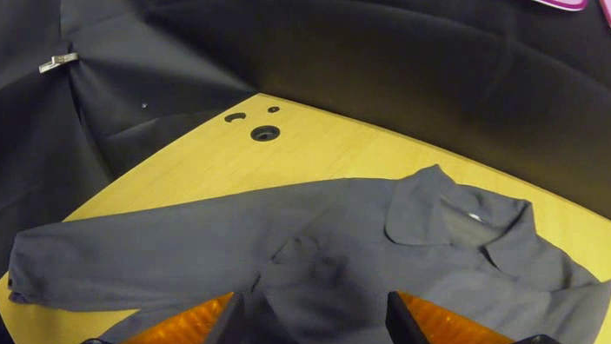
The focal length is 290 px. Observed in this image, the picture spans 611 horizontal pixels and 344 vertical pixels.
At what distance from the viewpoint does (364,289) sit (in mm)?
249

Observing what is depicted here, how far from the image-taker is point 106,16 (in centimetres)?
43.0

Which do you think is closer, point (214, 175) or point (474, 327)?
point (474, 327)

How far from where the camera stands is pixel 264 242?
11.98 inches

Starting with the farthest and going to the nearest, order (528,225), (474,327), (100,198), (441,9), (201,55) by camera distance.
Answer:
(201,55), (100,198), (528,225), (441,9), (474,327)

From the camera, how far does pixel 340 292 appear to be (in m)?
0.250

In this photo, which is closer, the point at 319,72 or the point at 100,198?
the point at 100,198

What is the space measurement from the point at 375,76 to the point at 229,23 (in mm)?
287

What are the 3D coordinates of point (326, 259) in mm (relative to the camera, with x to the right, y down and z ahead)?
(22, 106, 285)

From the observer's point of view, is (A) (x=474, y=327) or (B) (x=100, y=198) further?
(B) (x=100, y=198)

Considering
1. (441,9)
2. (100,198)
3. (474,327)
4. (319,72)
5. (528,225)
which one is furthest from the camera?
(319,72)

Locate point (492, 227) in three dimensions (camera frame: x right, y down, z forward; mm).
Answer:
(244, 80, 298)

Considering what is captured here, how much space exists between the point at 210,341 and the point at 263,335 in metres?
0.155

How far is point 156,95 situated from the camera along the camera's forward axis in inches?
24.78

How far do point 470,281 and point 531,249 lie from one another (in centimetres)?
11.7

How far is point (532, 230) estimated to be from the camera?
0.280m

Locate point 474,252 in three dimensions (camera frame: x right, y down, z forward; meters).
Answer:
(0.201, 0.107, 0.276)

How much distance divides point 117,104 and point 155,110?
0.376 ft

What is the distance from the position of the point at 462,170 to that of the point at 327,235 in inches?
10.39

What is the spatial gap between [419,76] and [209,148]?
14.36 inches

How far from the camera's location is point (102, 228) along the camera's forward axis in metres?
0.308

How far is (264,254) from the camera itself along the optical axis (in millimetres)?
292

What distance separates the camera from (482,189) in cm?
34.9
